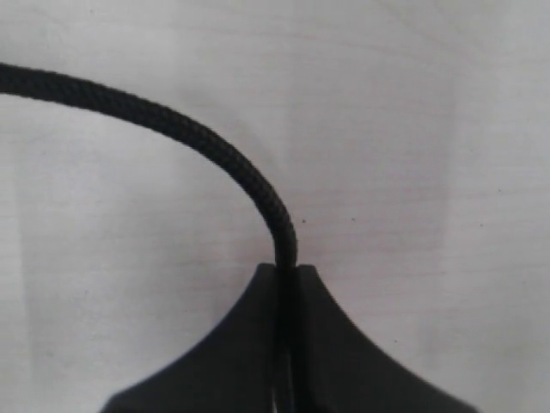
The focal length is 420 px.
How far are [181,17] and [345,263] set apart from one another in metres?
0.089

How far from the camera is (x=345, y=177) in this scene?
0.437ft

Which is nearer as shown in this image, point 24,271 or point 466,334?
point 24,271

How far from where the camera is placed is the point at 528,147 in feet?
0.459

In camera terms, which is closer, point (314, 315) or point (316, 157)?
point (314, 315)

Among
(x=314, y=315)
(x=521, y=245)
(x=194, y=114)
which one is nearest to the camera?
(x=314, y=315)

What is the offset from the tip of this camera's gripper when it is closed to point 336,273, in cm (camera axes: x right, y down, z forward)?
(1.9, -0.6, 1.9)

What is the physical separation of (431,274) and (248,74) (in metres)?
0.089

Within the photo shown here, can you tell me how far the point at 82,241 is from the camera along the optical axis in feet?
0.412

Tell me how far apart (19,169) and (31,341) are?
52 millimetres

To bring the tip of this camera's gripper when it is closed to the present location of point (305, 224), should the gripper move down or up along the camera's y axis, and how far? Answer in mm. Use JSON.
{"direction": "up", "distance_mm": 22}

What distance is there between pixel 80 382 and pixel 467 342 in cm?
13.0

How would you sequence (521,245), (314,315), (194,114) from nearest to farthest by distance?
(314,315), (194,114), (521,245)

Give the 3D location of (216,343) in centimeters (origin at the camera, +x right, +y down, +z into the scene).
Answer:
(-1.0, 2.7, 7.5)

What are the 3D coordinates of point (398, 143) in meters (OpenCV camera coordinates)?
(0.039, -0.015, 0.133)

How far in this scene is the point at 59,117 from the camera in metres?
0.118

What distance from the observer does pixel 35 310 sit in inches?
5.01

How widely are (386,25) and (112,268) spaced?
0.109 metres

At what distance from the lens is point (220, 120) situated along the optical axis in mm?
125

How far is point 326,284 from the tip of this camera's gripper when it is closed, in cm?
2.5

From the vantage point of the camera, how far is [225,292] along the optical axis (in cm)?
13.5

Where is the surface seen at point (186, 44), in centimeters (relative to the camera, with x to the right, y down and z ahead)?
(-2.5, -4.1, 11.9)

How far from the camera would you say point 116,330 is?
0.433ft

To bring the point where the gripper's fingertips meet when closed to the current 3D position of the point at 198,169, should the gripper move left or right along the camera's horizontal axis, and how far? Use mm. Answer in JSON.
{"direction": "left", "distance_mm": 24}

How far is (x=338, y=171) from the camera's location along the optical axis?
0.132 meters

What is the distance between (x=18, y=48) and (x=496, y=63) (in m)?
0.139

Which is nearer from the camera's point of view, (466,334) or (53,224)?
(53,224)
